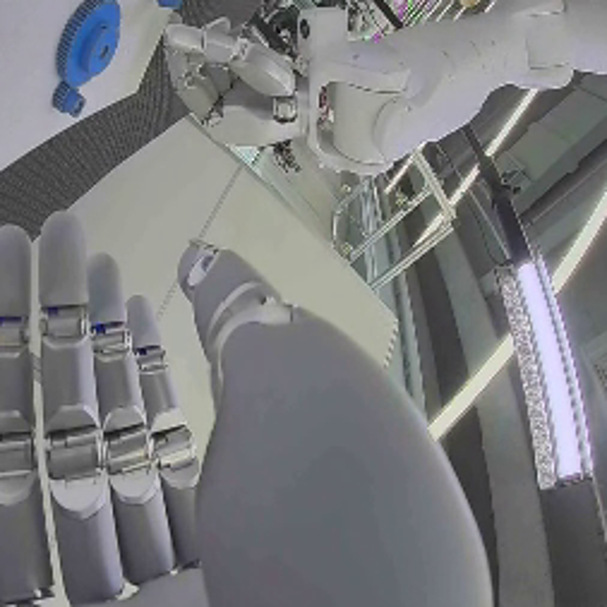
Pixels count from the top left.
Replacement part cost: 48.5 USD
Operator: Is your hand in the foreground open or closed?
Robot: Open, with fingers extended
Operator: Please identify which of the gear at (89,37) and point (53,116) is nearest the camera.
Robot: gear at (89,37)
Operator: Where along the depth axis is point (183,226), counting from the camera? (Unit: centimeters) No need to be exact. Leave out the unit.
Robot: 127
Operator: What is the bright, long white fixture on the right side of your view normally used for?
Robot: It is normally used to light up the room.
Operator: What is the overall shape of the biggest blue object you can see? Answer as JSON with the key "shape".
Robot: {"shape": "round"}
Operator: Checking: how far is point (313,281) from my camera right now? (Unit: centimeters) No need to be exact. Leave out the unit.
Robot: 150
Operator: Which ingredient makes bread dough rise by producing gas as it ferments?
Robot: Yeast
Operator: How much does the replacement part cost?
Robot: 48.5 USD
Operator: Give me the depth of point (161,243). (Unit: centimeters) No need to be exact. Leave out the unit.
Robot: 122
